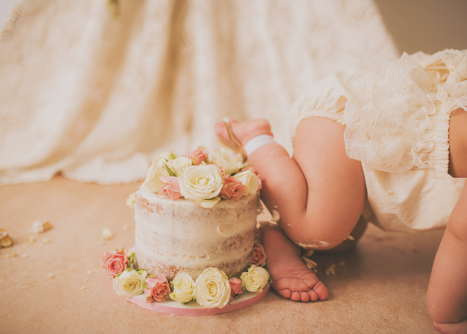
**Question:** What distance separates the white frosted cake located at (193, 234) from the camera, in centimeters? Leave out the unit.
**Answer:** 42.1

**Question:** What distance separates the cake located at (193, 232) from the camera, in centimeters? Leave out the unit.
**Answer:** 42.1

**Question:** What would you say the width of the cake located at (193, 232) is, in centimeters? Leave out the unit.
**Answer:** 18.1

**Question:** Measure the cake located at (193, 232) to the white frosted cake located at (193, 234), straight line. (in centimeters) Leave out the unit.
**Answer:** 0.2

